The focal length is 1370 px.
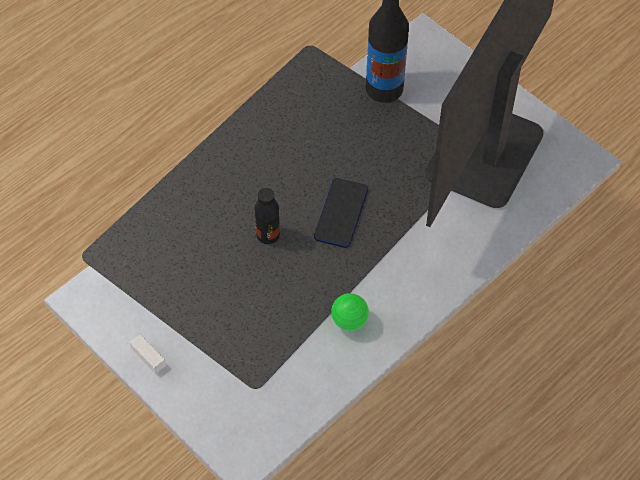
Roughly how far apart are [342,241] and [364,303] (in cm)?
16.7

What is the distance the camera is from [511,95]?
2.468 meters

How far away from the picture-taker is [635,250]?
3.343 metres

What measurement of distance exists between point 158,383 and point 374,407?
846mm

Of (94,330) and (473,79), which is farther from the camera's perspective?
(94,330)

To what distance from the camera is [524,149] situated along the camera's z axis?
264.1 centimetres

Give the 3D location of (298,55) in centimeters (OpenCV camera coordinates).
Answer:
(-4.4, -37.5, 277.7)

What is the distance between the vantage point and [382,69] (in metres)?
2.628

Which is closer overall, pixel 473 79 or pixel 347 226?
pixel 473 79

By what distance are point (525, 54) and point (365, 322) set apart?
61.1cm

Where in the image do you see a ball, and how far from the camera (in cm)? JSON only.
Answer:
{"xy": [350, 312], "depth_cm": 238.8}

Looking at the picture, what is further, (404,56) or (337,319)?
(404,56)

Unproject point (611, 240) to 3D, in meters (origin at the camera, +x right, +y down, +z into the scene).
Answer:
(0.716, 0.001, 3.358)

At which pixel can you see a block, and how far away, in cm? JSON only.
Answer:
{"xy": [147, 354], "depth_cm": 238.5}

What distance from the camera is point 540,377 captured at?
3156 millimetres

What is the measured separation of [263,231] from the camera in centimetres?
249.8

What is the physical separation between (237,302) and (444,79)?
0.655m

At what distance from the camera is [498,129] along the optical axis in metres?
2.522

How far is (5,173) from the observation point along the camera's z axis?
3.457m
